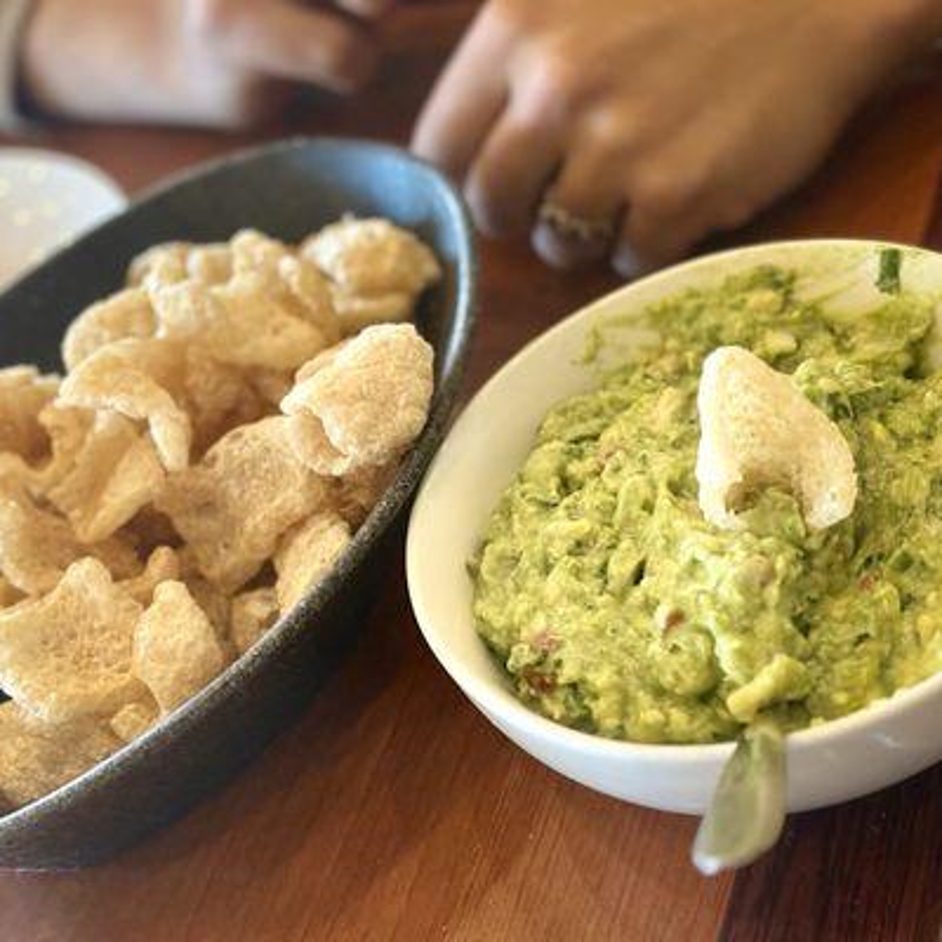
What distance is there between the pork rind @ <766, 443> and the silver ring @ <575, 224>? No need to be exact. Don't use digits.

fifteen centimetres

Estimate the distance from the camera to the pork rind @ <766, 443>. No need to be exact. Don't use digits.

thirty-nine centimetres

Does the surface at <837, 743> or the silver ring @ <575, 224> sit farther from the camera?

the silver ring @ <575, 224>

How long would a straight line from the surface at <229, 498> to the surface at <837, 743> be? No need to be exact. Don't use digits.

fifteen centimetres

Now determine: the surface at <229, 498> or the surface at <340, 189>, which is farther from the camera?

the surface at <340, 189>

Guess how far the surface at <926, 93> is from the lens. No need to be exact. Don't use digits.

fifty-four centimetres

